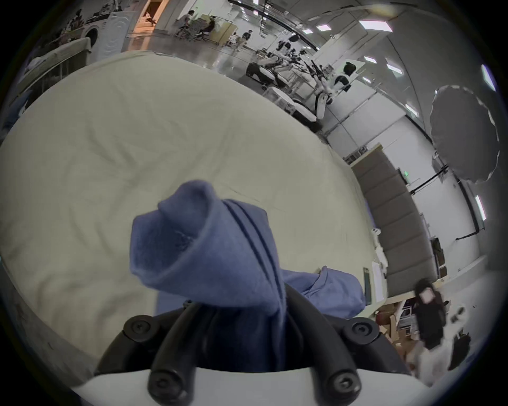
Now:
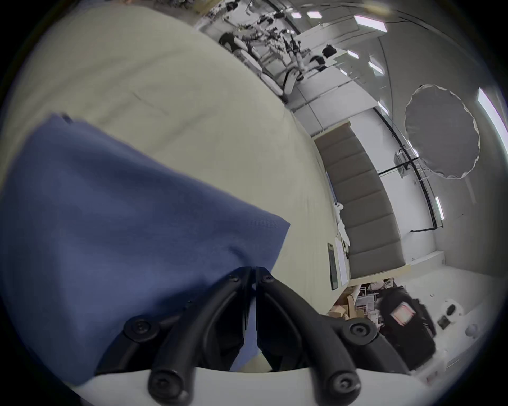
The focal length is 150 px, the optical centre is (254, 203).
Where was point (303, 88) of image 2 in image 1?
[334, 107]
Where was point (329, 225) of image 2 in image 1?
[366, 252]
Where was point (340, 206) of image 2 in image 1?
[378, 231]
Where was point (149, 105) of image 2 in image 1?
[242, 196]
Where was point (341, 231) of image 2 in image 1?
[379, 254]
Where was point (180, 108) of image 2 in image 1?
[259, 193]
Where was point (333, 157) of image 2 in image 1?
[370, 183]
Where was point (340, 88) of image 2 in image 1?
[369, 101]
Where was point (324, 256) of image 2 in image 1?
[360, 280]
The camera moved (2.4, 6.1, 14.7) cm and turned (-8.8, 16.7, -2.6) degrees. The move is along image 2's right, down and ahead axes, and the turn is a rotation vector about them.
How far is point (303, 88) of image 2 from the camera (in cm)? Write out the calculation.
Match in image 1: (334, 107)
Lens distortion: too large to triangulate
Depth by eye ≈ 296.7 cm
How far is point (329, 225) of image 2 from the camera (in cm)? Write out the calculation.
Match in image 1: (366, 252)
Lens distortion: too large to triangulate
Depth by eye ≈ 57.3 cm
